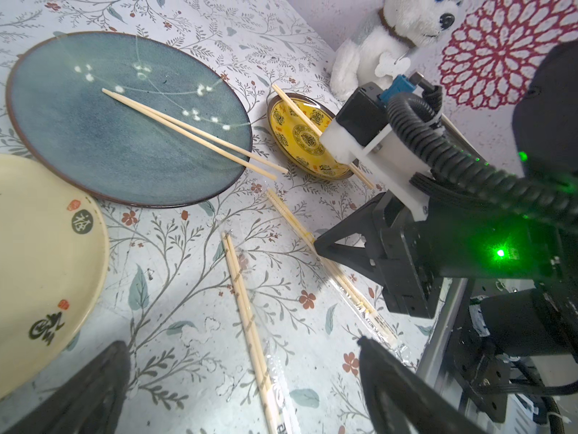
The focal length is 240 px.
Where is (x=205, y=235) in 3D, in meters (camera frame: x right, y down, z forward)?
(-0.076, 0.016, 0.206)

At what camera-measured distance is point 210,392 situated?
15.9 cm

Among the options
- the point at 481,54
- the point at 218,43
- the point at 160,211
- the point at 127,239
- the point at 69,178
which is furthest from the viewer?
the point at 481,54

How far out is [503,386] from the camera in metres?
0.300

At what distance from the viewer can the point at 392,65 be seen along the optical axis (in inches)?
17.42

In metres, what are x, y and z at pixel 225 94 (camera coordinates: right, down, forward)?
(-0.080, -0.142, 0.291)

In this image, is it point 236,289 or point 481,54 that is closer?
point 236,289

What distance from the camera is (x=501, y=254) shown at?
15.9cm

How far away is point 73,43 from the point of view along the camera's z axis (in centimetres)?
19.7

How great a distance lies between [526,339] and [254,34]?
1.863ft

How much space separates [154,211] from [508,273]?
241 millimetres

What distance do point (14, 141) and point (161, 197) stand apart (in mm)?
122

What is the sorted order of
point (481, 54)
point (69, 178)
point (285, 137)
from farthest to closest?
point (481, 54) → point (285, 137) → point (69, 178)

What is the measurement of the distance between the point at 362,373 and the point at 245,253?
14.2cm

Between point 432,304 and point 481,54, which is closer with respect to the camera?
point 432,304

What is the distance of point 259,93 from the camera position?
370 mm

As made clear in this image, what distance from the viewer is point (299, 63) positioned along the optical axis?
19.40 inches

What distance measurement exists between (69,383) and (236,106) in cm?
28.3

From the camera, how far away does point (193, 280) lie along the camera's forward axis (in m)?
0.185

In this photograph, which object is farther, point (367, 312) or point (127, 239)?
point (367, 312)

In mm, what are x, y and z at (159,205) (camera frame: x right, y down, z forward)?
(-101, -8, 174)

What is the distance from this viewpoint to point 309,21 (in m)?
0.649

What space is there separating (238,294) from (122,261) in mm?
92
